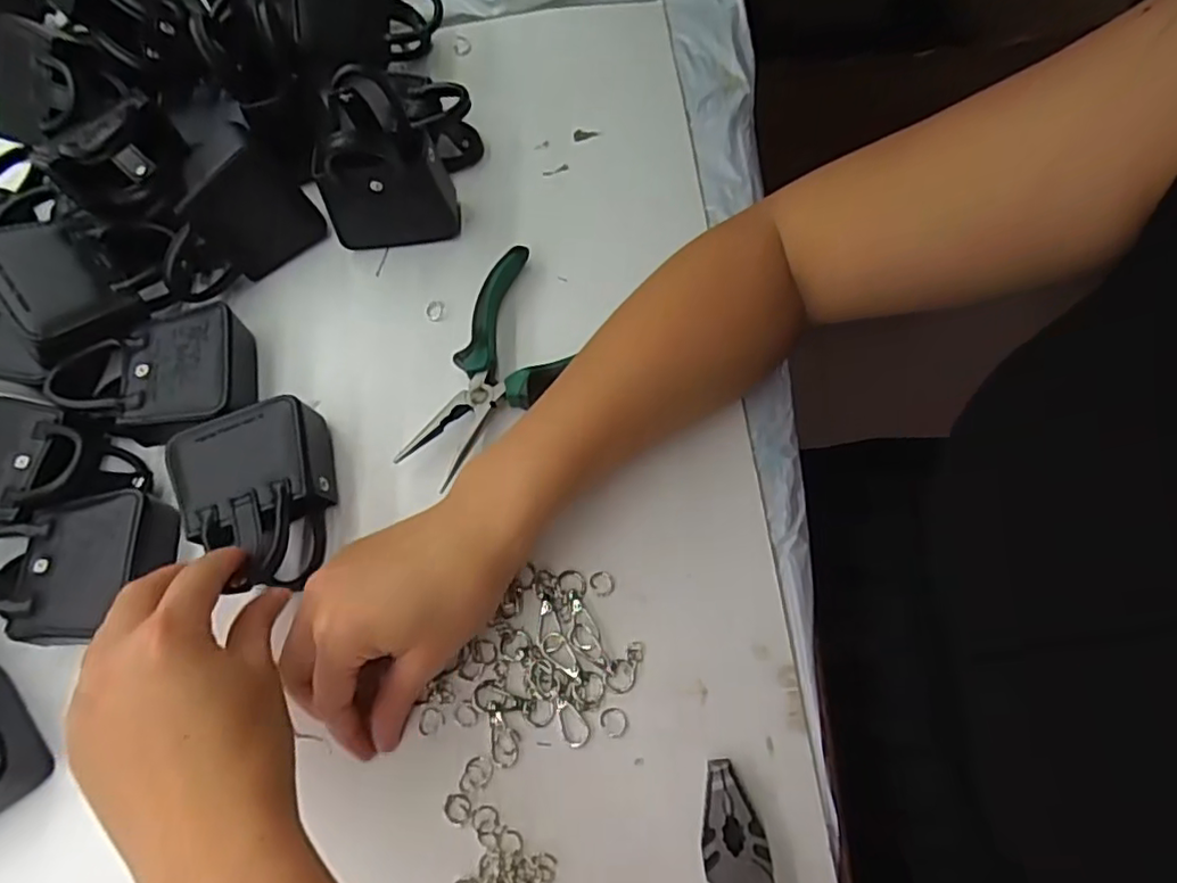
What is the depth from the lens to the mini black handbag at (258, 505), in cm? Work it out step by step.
Edges: (249, 405), (248, 590)
Physical size across the line of sight ≈ 9.9 cm
Apparent size = √((249 - 248)² + (590 - 405)²) = 185 px
Focal length ≈ 690 px
Depth = focal length × physical size / apparent size = 690 × 9.9 / 185 = 36.9 cm
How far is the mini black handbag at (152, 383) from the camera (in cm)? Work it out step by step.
Edges: (65, 412), (248, 331)
Physical size across the line of sight ≈ 11.7 cm
Apparent size = √((248 - 65)² + (412 - 331)²) = 200 px
Depth = focal length × physical size / apparent size = 690 × 11.7 / 200 = 40.4 cm
